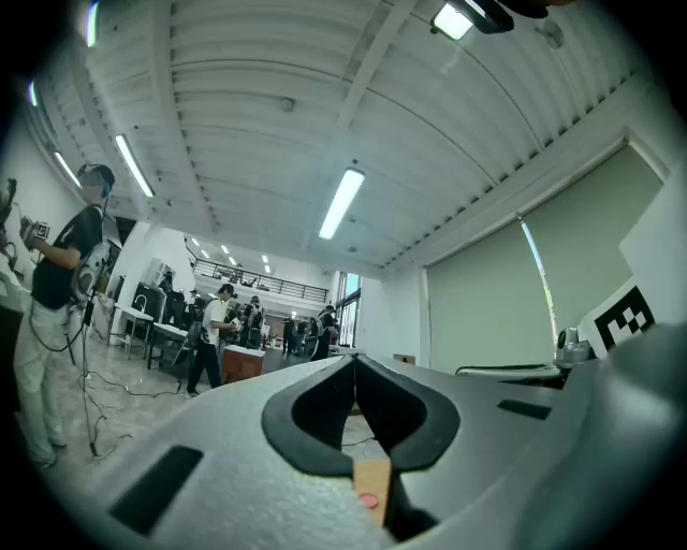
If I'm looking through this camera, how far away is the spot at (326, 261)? roughly 133.0 in
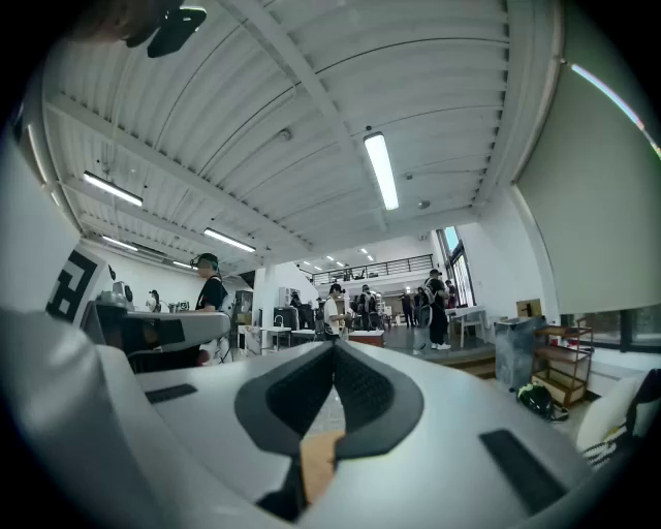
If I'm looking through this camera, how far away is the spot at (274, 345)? roughly 150.5 in
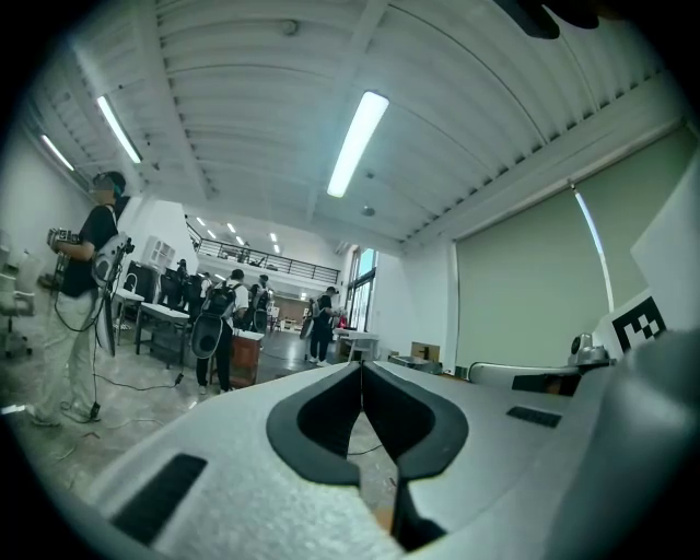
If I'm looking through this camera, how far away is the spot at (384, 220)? roughly 105.5 in
